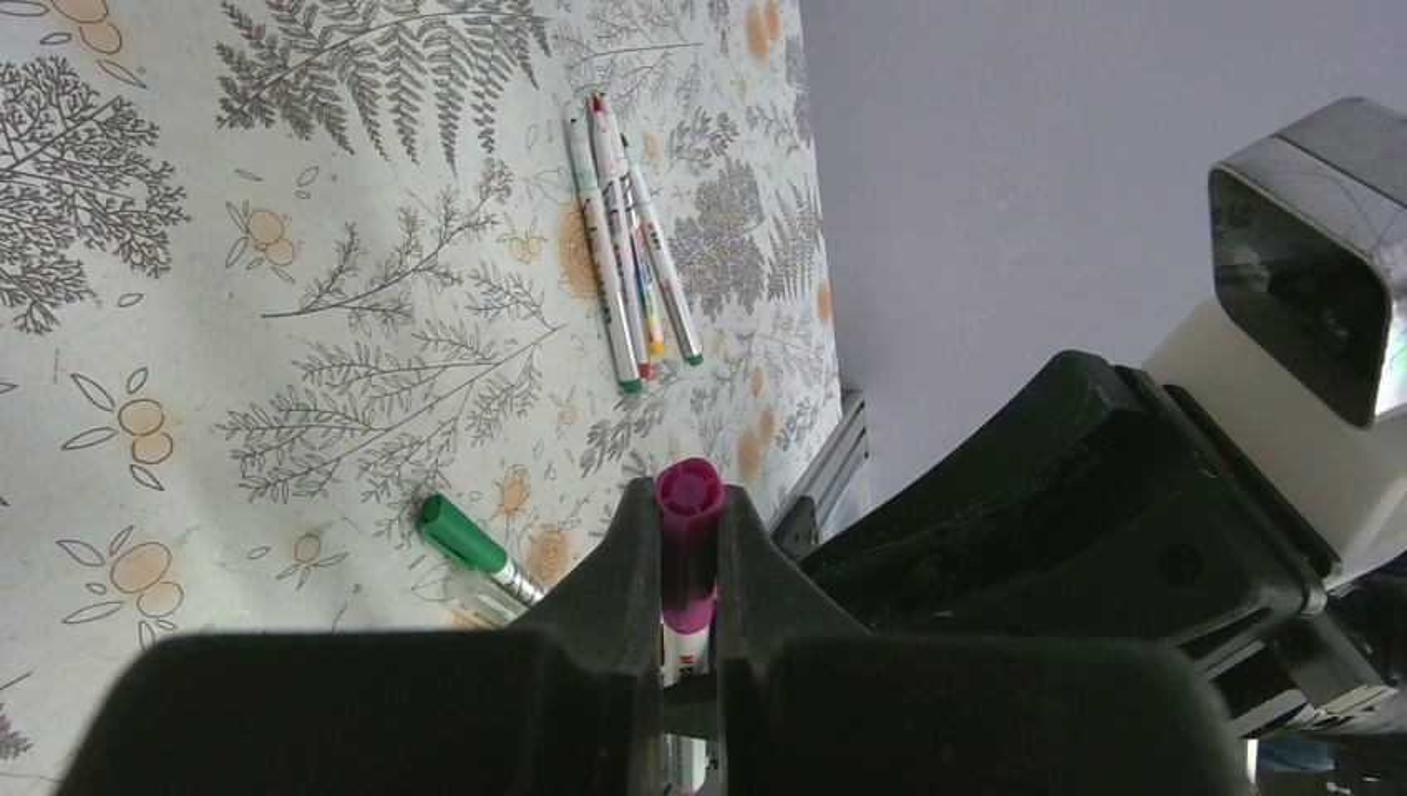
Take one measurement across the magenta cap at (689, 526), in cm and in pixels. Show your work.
Physical span ≈ 3.3 cm
Edge pixels: (689, 460), (689, 632)
Apparent span = 632 - 460 = 172 px
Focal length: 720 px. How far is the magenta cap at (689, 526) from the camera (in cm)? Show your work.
Distance from the camera = focal length * physical span / apparent span = 720 * 3.3 / 172 = 13.8 cm
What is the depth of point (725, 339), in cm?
47.3
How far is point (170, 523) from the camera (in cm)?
17.8
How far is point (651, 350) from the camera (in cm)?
37.5
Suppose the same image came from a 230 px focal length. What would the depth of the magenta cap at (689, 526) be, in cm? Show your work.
Distance from the camera = focal length * physical span / apparent span = 230 * 3.3 / 172 = 4.4 cm
